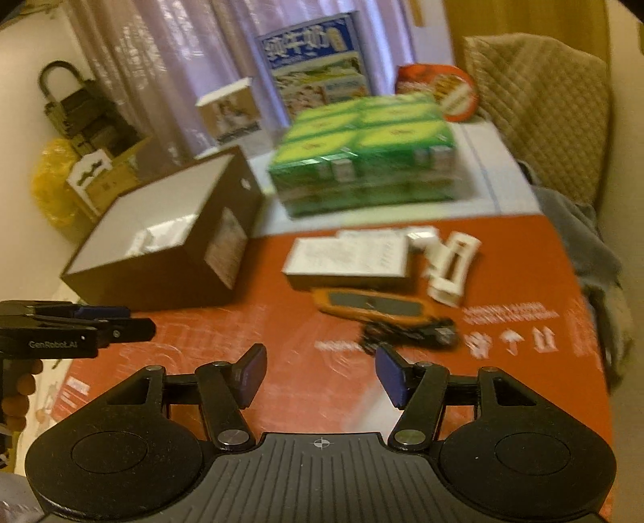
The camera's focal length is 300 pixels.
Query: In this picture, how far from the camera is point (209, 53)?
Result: ~122.5 cm
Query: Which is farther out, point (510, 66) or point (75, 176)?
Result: point (75, 176)
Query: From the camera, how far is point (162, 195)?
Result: ~54.9 cm
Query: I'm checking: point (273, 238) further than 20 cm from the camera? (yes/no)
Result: yes
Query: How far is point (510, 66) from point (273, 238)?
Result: ~66.4 cm
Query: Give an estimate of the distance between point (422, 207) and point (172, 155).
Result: ~196.8 cm
